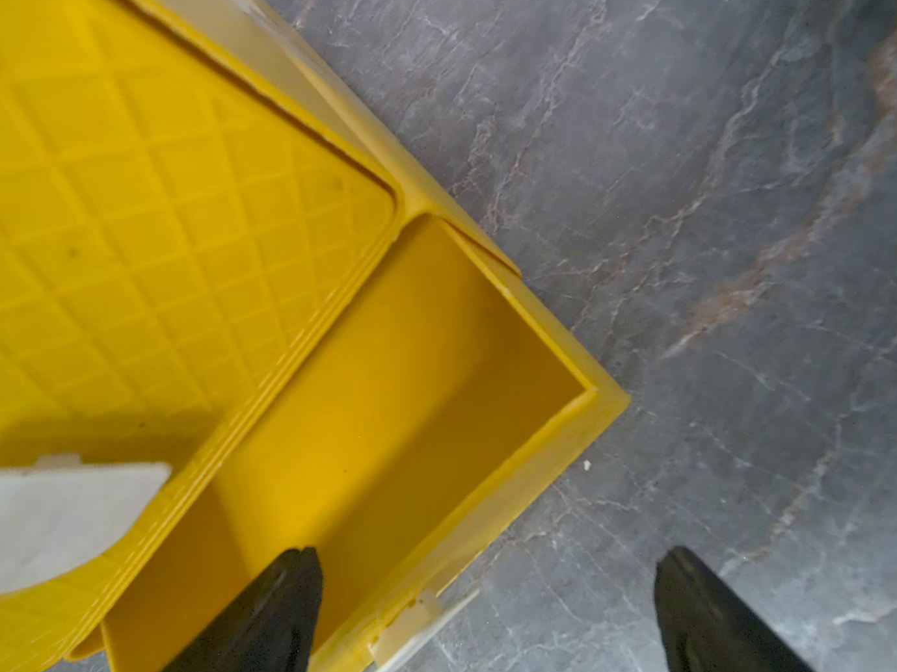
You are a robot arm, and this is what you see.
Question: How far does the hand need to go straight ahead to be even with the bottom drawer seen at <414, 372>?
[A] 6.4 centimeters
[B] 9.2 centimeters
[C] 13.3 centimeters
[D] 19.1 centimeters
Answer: [B] 9.2 centimeters

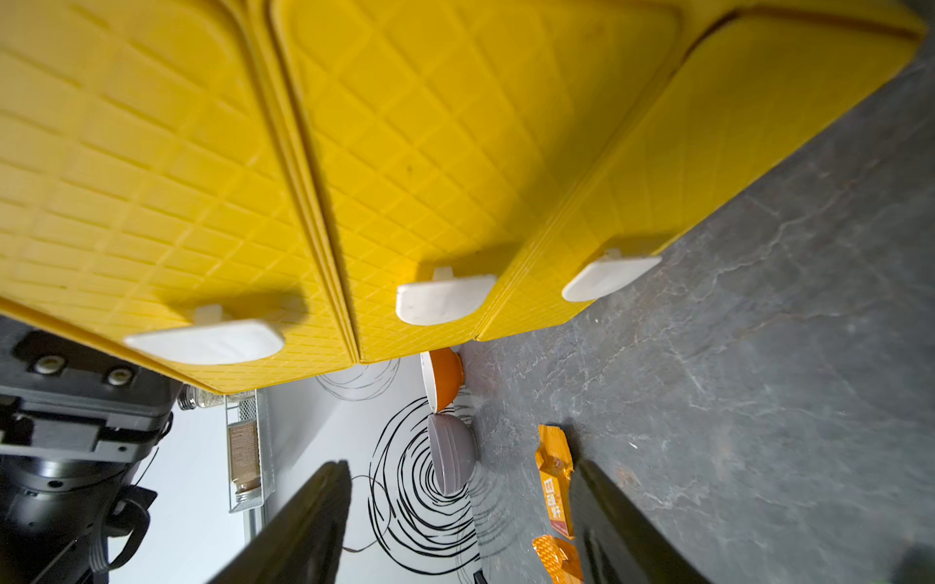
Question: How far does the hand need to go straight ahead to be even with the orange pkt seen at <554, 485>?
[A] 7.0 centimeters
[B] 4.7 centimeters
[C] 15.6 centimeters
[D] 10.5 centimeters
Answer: [D] 10.5 centimeters

